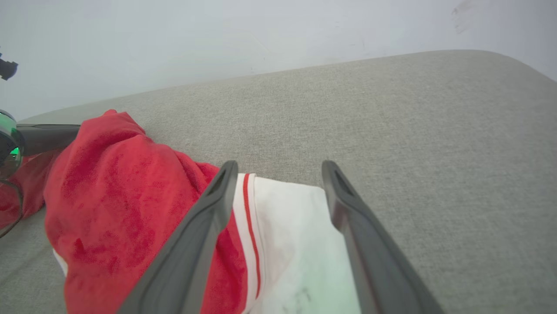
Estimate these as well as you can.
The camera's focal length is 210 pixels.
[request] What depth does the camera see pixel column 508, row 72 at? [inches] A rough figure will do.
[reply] About 10 in
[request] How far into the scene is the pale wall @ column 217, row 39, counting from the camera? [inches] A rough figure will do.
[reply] About 19 in
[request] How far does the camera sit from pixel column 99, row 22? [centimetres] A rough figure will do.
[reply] About 47 cm
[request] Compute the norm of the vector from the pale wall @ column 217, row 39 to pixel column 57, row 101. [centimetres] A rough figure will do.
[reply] About 57 cm
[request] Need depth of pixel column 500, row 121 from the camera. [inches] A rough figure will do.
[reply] About 8 in
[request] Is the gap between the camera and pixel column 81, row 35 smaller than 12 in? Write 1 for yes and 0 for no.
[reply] 0
